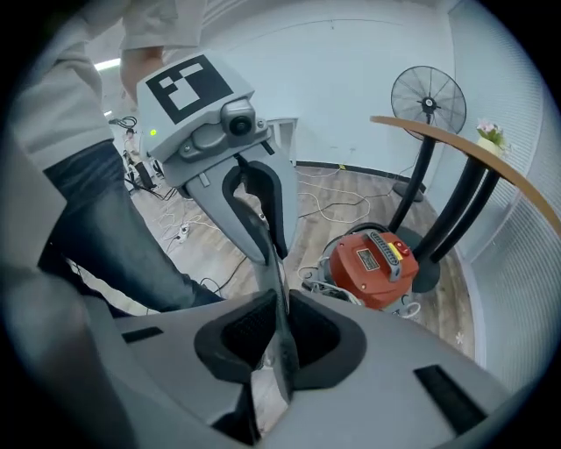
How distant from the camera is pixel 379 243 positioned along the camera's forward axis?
28.4cm

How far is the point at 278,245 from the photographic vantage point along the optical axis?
12.7cm

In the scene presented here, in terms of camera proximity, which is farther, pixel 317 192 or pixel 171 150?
pixel 317 192

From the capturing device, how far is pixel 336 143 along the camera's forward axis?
5.463 feet

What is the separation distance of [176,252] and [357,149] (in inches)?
96.80

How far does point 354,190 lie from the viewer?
1.377m

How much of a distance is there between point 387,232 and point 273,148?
428 mm

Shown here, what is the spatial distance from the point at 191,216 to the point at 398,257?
5.594ft

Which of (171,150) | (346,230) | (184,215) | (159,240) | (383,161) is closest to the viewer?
(171,150)

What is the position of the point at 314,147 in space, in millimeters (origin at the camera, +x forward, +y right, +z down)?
(1849, 486, -1206)

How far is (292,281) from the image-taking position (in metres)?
0.725

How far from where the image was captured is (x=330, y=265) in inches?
13.44

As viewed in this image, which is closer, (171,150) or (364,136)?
(171,150)

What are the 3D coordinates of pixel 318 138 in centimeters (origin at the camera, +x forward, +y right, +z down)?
(172.8, 53.2, -128.8)

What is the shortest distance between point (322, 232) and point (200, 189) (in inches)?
37.17

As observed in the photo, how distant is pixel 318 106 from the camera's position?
4.621 feet

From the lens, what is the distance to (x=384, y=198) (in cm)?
122.8

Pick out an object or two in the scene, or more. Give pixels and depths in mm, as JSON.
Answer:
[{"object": "vacuum", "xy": [372, 262], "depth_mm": 286}]
